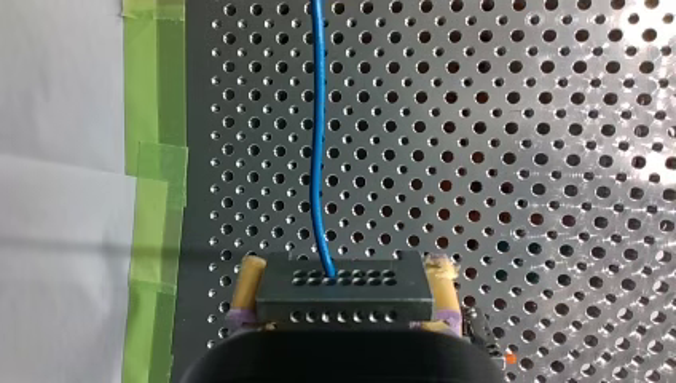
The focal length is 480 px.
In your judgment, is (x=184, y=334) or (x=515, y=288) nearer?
(x=515, y=288)

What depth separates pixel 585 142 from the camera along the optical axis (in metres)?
0.315

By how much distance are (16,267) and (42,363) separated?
84 millimetres

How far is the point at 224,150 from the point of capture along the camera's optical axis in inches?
14.21

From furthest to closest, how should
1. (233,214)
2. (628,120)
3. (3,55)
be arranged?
(3,55) → (233,214) → (628,120)

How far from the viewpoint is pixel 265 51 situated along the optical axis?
13.73 inches

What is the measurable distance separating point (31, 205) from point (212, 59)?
0.638 feet

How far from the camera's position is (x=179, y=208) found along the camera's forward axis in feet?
1.207

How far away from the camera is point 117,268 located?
1.255ft

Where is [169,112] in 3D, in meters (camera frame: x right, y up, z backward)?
(-0.129, 0.070, -0.364)

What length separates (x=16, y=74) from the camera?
1.262 ft

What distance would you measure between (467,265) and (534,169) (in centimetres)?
7.8

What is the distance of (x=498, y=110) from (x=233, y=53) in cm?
19.3

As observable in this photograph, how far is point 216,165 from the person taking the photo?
1.187ft

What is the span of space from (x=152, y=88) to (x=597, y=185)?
0.323m

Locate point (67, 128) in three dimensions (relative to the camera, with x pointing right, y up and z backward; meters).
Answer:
(-0.215, 0.060, -0.380)

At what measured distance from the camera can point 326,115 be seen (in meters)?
0.343

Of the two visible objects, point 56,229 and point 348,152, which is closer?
point 348,152

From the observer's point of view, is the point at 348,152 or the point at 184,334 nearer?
the point at 348,152

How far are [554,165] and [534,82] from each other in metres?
0.056

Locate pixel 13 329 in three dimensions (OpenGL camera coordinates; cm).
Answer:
(-27.8, -10.6, -41.0)

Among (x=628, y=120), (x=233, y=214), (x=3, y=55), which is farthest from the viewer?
(x=3, y=55)

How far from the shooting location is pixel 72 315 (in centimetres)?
39.5
